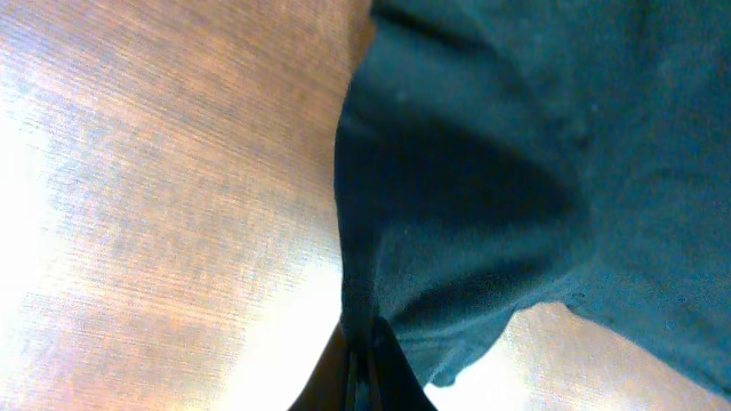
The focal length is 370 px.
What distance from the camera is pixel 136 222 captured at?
5.42 inches

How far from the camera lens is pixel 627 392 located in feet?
0.813

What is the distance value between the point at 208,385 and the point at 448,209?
0.456 feet

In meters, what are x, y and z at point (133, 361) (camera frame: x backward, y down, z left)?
(-0.160, 0.068, 0.102)

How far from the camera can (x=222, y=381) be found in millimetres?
176

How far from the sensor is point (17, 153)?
0.395 ft

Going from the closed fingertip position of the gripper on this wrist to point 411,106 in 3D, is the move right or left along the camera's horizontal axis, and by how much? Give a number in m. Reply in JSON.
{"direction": "right", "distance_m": 0.018}

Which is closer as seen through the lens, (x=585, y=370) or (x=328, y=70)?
(x=328, y=70)

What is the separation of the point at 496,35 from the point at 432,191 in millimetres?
63

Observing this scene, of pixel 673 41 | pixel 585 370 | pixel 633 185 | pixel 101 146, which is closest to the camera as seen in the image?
pixel 101 146

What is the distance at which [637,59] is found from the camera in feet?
0.487

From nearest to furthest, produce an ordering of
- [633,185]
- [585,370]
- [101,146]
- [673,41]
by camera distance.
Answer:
[101,146], [673,41], [633,185], [585,370]

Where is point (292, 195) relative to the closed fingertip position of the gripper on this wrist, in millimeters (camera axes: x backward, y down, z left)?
(-52, -38, 28)

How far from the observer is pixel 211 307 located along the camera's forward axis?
0.159 m

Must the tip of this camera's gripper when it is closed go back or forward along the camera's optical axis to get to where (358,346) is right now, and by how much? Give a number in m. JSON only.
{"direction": "back", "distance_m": 0.018}

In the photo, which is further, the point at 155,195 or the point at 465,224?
the point at 465,224

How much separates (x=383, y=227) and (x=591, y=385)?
19.2 cm

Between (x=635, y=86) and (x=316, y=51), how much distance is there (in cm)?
13.3

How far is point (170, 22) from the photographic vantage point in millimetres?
115

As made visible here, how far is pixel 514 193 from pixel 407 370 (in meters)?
0.118

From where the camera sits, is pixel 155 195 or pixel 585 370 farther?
pixel 585 370

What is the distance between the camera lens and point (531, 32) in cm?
13.7

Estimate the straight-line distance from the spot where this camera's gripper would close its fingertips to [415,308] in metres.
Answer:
0.070

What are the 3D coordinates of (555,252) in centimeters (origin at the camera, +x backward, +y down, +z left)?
(-17.7, 2.2, -9.0)

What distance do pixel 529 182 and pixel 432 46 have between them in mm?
75

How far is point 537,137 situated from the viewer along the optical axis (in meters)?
0.158

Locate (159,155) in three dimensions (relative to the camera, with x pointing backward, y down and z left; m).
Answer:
(-0.130, -0.018, 0.073)
